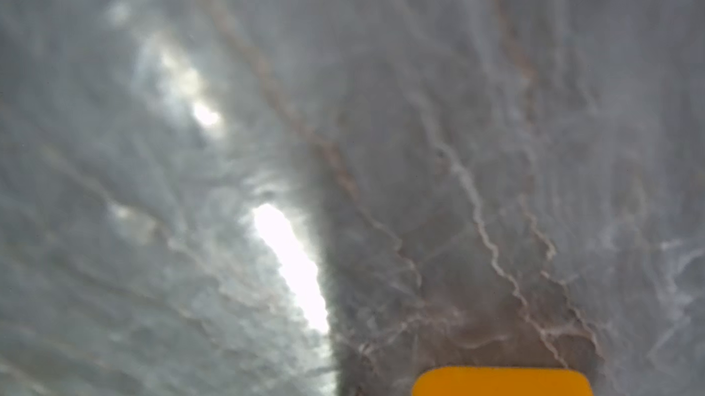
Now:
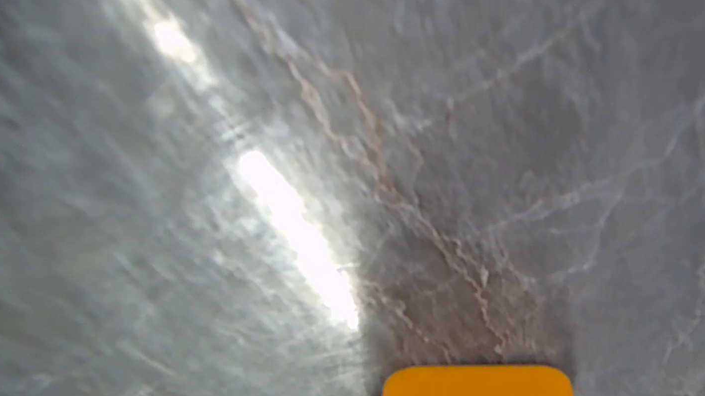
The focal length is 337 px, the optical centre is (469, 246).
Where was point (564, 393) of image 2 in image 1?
moved
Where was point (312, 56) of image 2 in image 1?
out of view
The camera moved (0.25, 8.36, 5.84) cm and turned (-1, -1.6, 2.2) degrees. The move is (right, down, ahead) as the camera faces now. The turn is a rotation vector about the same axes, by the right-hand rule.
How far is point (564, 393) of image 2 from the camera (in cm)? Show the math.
In image 1: it moved, so can't triangulate
Estimated depth ≈ 8.0 cm
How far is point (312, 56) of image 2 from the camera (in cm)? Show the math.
In image 1: out of view, so can't triangulate
Estimated depth ≈ 4.8 cm
